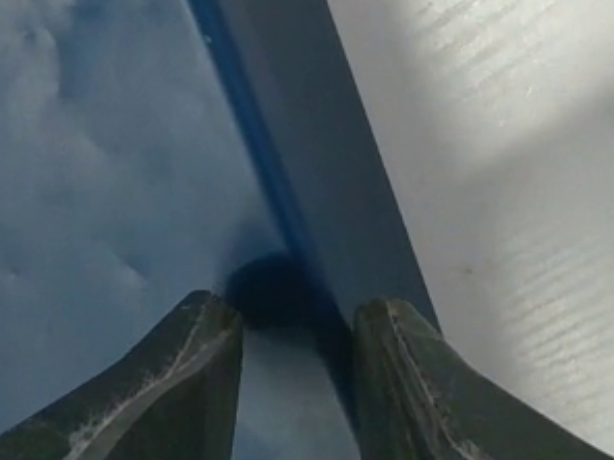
<question>The spot at pixel x=117, y=25 is how far from the camera, in cm?</question>
<answer>around 14 centimeters</answer>
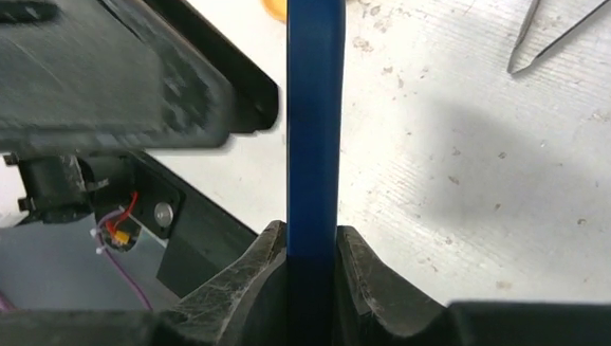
<question>The spot at pixel x=244, y=12 is how far from the camera, in cm?</question>
<answer>around 48 centimeters</answer>
